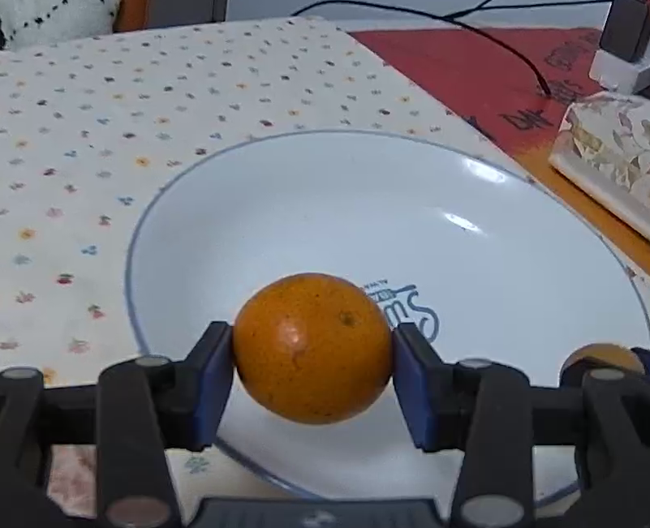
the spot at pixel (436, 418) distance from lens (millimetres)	106
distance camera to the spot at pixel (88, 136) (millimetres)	330
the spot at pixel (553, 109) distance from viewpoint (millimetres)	465
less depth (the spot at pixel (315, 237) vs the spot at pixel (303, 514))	spot at pixel (303, 514)
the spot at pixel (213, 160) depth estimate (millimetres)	258
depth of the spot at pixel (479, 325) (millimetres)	253
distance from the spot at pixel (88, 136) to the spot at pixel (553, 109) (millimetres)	359
